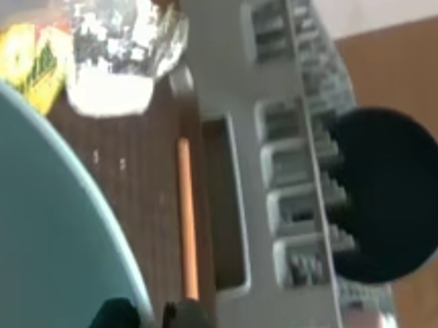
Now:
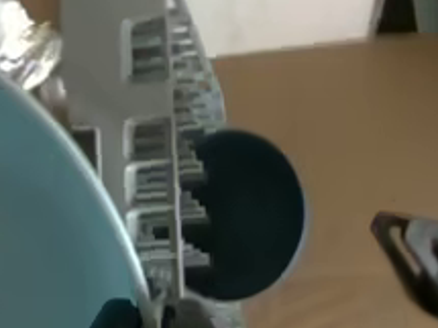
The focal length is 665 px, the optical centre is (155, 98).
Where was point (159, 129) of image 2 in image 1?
[291, 110]
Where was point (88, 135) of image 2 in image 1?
[219, 121]
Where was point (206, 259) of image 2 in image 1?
[351, 242]
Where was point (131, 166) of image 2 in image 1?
[266, 149]
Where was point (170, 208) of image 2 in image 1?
[311, 190]
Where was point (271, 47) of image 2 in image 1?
[396, 21]
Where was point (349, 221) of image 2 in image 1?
out of view
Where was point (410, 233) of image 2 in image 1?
out of view
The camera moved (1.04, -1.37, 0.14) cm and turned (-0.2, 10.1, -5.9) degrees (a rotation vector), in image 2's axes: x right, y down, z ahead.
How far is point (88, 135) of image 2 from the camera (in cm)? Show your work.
In image 1: (219, 121)
Lens distortion: small
With the camera's turn undone = (219, 121) rotated by (0.2, -10.1, 5.9) degrees = (99, 119)
Parallax in y = 119 - 135 = -16 px
Pixels from centre = 119 - 98 = 21 px
Depth = (focal length × move down - pixels from centre × move ahead) / parallax = (665 × (-1.37) - 21 × 0.14) / (-16) = (-911.05 - 2.94) / (-16) = -913.99 / (-16) = 57.1 cm
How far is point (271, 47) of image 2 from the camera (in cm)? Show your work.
In image 1: (396, 21)
Lens distortion: small
With the camera's turn undone = (396, 21) rotated by (0.2, -10.1, 5.9) degrees = (277, 40)
Parallax in y = 40 - 47 = -7 px, too small to triangulate
Depth ≈ 122.7 cm
